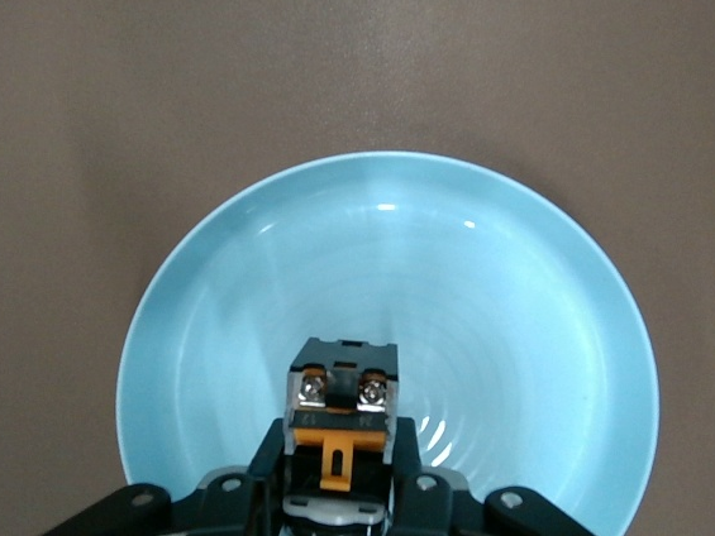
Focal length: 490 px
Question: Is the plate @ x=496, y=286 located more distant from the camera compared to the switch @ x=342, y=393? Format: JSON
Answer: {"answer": true}

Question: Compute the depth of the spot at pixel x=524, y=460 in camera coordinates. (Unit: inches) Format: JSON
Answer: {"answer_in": 7.2}

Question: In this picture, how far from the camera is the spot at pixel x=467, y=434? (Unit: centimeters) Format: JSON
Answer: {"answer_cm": 18.4}

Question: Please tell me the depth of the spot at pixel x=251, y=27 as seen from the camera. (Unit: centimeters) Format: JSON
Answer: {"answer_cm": 17.2}

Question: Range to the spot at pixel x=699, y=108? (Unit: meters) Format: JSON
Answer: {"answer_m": 0.171}

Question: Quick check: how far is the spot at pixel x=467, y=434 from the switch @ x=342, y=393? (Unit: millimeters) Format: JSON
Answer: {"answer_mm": 78}

